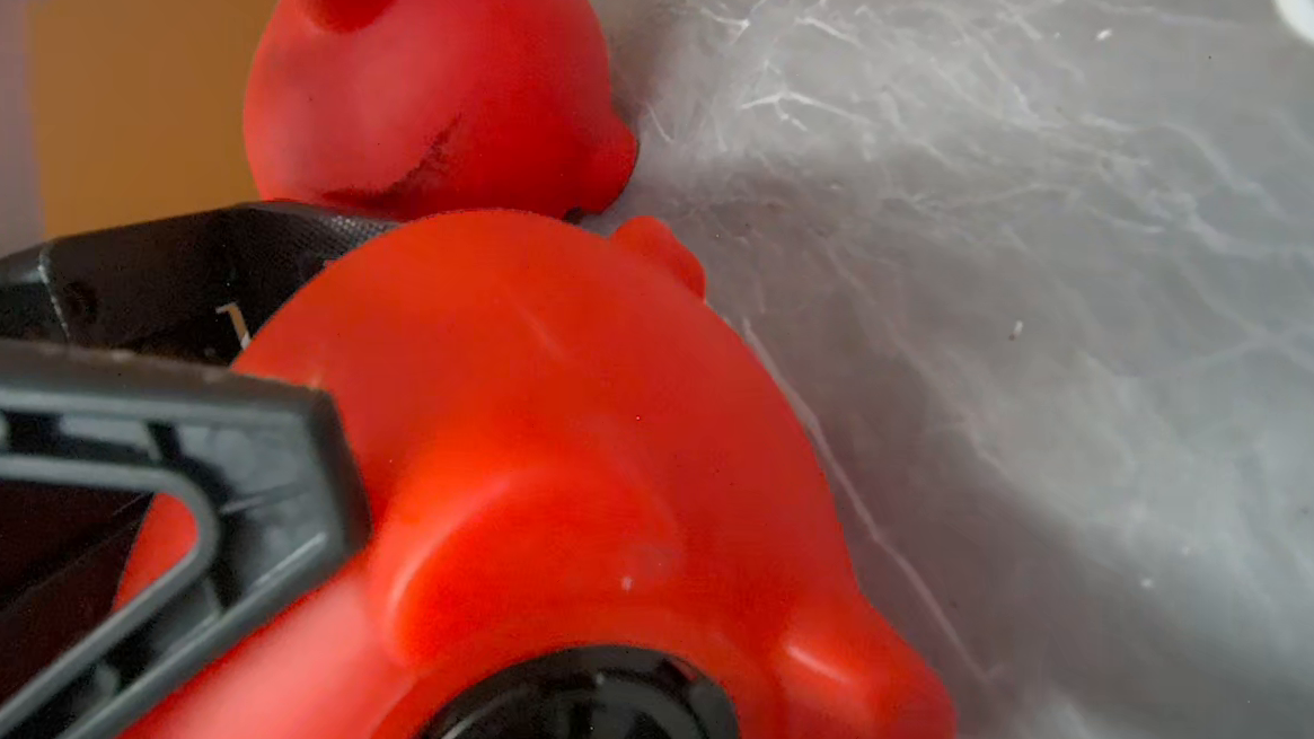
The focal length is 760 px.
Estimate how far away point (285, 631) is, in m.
0.07
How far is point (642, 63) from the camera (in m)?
0.26
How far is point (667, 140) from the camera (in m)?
0.23
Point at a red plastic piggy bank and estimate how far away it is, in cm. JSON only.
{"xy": [428, 98], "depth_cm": 19.4}
